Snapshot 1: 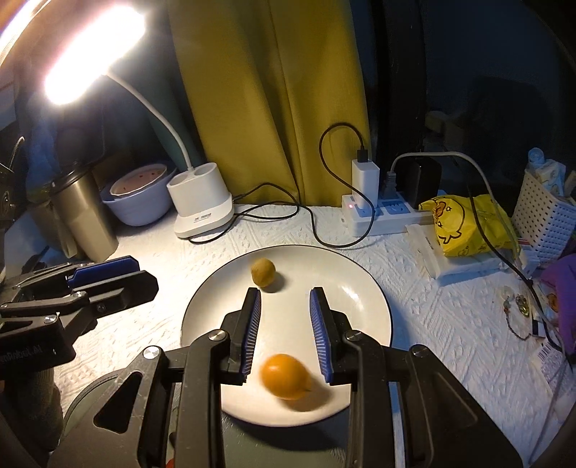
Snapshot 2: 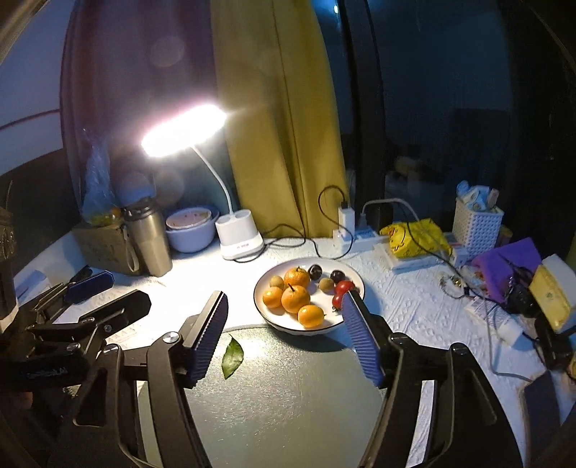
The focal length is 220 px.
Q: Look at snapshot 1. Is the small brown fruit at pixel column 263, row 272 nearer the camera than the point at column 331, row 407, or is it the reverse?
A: The point at column 331, row 407 is closer.
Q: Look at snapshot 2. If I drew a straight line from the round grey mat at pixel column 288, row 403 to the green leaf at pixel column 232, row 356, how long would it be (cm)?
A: I get 10.3 centimetres.
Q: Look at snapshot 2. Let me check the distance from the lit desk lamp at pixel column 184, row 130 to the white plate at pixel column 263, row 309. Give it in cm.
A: About 32.3 centimetres, straight-line.
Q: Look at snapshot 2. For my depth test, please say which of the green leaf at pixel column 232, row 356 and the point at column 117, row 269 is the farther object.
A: It's the point at column 117, row 269.
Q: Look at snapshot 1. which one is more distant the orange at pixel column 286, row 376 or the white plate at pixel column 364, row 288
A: The white plate is deeper.
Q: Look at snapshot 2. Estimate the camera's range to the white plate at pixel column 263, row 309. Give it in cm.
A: Around 33.1 centimetres.
